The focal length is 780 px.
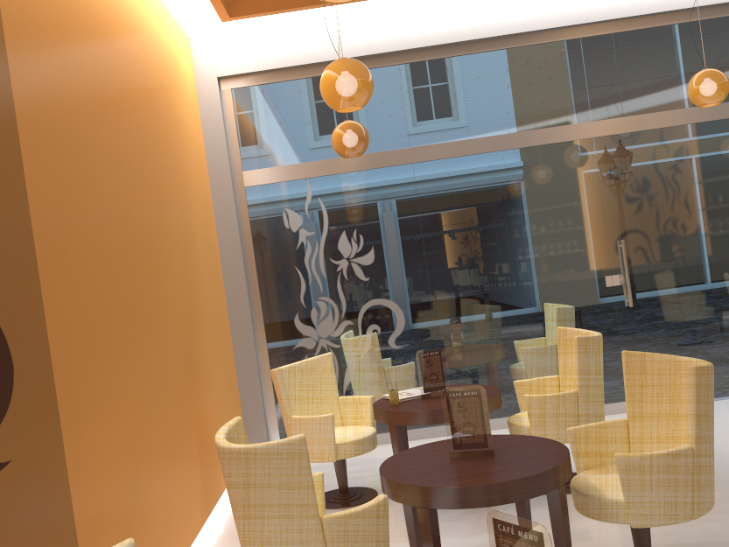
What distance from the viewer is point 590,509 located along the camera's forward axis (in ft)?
11.6

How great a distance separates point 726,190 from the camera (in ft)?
23.3

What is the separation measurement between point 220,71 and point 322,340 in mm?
2590

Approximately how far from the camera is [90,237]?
11.8ft

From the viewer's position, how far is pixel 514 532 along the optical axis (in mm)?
1772

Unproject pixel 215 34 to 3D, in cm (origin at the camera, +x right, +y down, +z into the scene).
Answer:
(-134, -214, 696)

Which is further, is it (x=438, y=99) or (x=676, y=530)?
(x=438, y=99)

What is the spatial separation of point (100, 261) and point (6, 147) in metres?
0.96

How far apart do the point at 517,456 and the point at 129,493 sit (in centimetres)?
183

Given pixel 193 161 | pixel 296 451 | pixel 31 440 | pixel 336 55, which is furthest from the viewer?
pixel 336 55

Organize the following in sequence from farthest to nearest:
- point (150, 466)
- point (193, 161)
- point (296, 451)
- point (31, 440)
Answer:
1. point (193, 161)
2. point (150, 466)
3. point (296, 451)
4. point (31, 440)

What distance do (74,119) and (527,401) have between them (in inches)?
124

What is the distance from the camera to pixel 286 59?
6968 millimetres

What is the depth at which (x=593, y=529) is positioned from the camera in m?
4.36

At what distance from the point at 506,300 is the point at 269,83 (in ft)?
9.55

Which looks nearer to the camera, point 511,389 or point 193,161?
point 193,161

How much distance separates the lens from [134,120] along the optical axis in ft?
15.4

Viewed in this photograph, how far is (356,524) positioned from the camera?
306cm

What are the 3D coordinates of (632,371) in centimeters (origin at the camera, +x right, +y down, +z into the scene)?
(136, 50, 399)

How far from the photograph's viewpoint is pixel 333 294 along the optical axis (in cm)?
707

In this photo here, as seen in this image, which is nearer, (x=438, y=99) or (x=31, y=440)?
(x=31, y=440)

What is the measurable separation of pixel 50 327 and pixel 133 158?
70.5 inches

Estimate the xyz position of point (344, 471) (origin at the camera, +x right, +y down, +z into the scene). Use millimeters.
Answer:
(-144, 1412, 5515)
